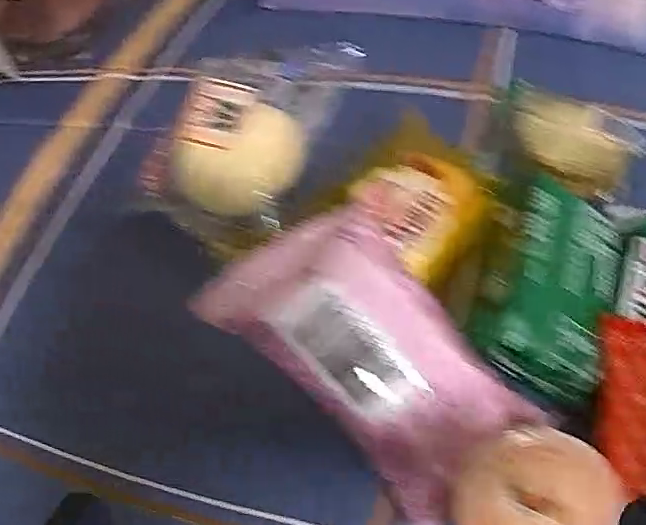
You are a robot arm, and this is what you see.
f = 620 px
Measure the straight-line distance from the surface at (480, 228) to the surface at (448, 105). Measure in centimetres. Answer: 10.4
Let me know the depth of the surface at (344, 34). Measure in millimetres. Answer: 354
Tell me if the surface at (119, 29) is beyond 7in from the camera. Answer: Yes.
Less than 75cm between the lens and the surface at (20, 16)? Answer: Yes.
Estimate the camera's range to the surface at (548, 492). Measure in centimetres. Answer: 15.4
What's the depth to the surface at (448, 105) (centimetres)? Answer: 30.4
